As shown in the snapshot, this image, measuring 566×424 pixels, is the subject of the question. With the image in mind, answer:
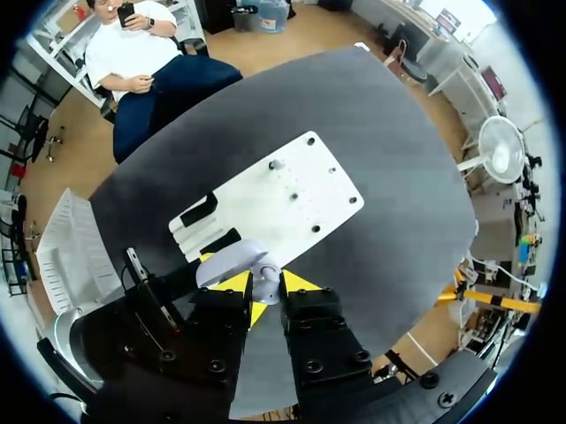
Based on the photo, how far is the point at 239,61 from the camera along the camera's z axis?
1.181m

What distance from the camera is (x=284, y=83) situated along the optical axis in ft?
1.073

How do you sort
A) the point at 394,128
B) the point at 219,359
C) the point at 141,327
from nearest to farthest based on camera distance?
the point at 219,359 < the point at 141,327 < the point at 394,128

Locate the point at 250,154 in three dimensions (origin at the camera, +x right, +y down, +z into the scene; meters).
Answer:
(-0.037, -0.087, 0.306)

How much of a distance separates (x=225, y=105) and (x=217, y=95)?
0.112ft

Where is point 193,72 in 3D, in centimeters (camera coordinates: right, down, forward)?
(-32.6, -54.9, 57.6)

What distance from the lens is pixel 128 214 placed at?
0.941 ft

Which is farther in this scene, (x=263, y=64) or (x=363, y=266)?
(x=263, y=64)

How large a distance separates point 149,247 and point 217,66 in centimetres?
72.1

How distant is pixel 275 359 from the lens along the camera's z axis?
0.867 ft

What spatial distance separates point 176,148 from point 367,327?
503mm

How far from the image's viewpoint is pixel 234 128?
311 mm

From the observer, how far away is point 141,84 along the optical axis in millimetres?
526

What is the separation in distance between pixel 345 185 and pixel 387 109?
0.794ft

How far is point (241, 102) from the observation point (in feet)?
1.044

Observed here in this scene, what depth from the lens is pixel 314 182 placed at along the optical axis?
0.976 feet

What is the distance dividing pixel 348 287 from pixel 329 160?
0.224 meters

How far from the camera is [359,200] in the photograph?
0.297 m

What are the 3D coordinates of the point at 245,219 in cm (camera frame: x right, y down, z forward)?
(-4.2, 2.1, 28.6)

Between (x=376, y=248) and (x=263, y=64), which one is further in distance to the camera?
(x=263, y=64)

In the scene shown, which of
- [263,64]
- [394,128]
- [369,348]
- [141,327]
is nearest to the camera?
[141,327]

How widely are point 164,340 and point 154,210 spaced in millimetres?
248

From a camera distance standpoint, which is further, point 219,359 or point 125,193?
point 125,193
